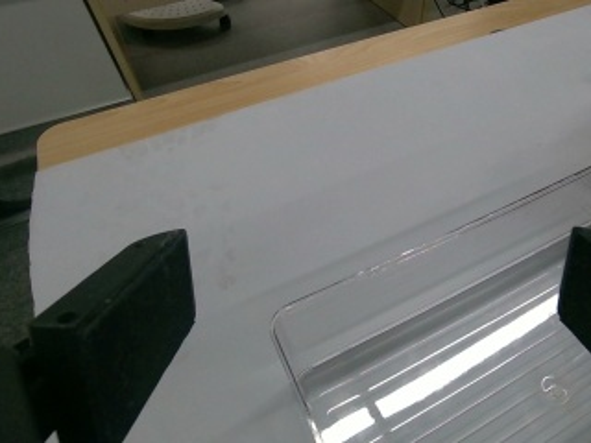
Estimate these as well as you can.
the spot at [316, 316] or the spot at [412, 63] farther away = spot at [412, 63]
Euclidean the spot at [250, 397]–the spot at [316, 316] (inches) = 2.4
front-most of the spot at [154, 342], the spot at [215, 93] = spot at [154, 342]
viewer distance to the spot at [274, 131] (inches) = 14.7
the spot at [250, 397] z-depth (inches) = 8.9
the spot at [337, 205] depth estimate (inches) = 12.2
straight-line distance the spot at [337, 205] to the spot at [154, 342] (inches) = 9.3
